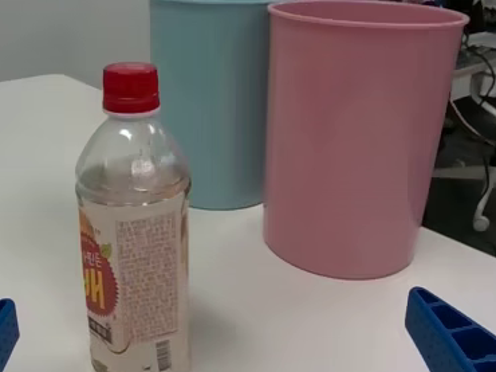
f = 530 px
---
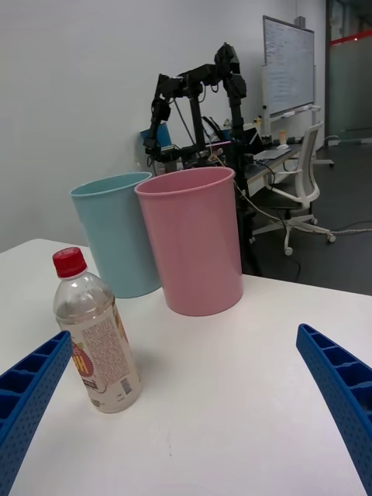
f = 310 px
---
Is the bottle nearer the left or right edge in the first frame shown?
left
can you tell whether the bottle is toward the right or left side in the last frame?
left
